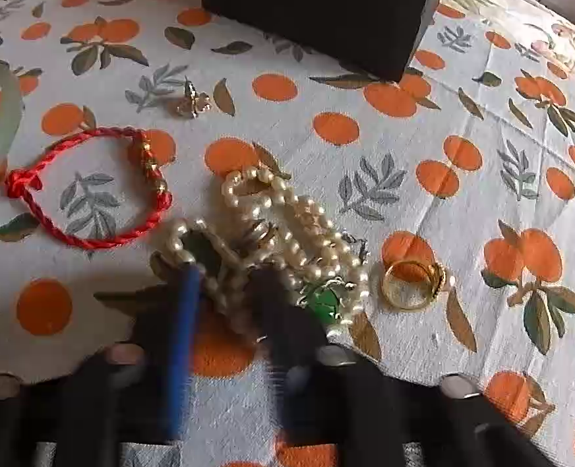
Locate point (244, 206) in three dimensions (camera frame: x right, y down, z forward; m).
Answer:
(-0.015, -0.010, 0.145)

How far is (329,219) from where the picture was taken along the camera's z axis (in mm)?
146

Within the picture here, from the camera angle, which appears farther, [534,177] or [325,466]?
[534,177]

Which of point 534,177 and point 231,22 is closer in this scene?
point 534,177

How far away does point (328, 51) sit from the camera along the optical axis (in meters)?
0.20

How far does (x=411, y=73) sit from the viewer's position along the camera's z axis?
0.669 ft

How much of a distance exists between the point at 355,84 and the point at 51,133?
0.15 metres

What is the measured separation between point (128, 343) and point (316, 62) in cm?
16.9

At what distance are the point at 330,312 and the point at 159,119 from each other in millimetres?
109

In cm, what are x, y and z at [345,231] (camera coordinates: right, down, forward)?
(2.1, -0.1, 14.8)

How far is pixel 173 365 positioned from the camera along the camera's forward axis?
3.10 inches

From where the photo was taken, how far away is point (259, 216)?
143 millimetres

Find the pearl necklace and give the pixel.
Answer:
(283,226)

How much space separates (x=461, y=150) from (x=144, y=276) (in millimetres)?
148

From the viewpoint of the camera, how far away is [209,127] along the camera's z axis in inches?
6.51

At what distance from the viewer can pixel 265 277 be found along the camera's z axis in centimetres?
11.6

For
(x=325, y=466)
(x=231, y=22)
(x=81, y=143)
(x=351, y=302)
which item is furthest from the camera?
(x=231, y=22)

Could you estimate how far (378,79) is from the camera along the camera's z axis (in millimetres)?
197
